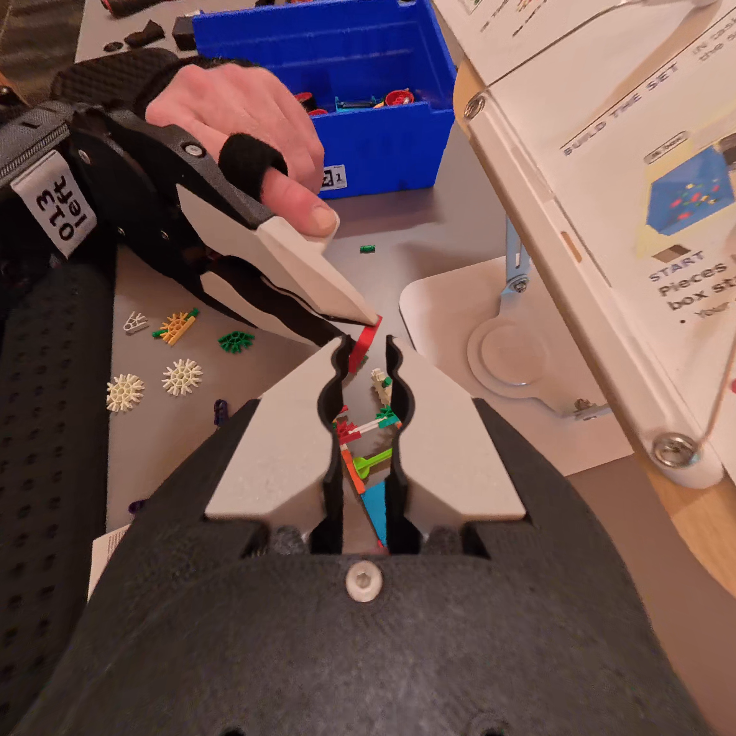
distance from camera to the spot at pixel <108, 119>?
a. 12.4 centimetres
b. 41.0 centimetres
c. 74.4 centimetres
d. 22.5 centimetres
a. 12.4 centimetres
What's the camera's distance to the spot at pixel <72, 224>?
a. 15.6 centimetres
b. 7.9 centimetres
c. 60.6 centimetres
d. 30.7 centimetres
a. 15.6 centimetres
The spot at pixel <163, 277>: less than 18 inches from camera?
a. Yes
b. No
a. Yes
